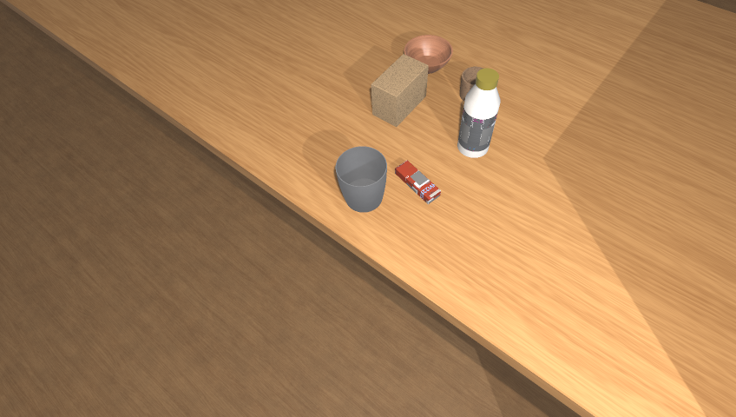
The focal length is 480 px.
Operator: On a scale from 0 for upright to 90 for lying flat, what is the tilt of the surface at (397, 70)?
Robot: 90°
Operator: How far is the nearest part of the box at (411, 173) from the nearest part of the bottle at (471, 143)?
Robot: 0.083 m
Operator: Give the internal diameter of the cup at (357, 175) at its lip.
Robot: 0.069 m
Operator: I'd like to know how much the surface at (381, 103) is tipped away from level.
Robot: 90°
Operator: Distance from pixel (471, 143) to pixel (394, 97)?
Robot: 0.140 m
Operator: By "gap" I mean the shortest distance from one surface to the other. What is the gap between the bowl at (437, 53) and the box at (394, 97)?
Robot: 0.026 m
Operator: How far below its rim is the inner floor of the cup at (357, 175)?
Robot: 0.067 m
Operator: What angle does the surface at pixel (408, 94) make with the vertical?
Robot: 0°
